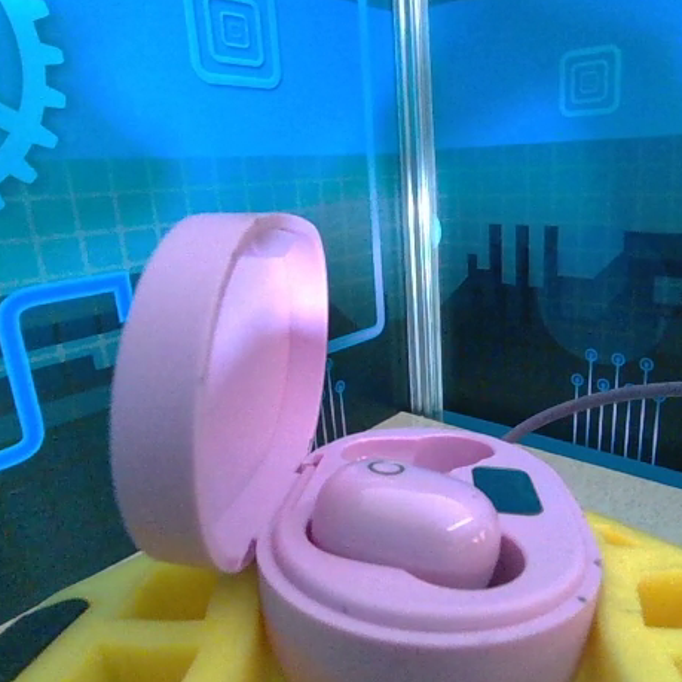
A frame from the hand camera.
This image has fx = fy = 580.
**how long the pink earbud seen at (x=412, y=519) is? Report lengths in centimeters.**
2.0 centimeters

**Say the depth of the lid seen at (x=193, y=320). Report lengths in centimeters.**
4.7 centimeters

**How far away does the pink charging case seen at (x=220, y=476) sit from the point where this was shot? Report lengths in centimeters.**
6.6 centimeters

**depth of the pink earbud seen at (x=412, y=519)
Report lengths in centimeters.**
5.8 centimeters

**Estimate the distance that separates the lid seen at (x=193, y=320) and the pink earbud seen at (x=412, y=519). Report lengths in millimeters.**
29 millimeters

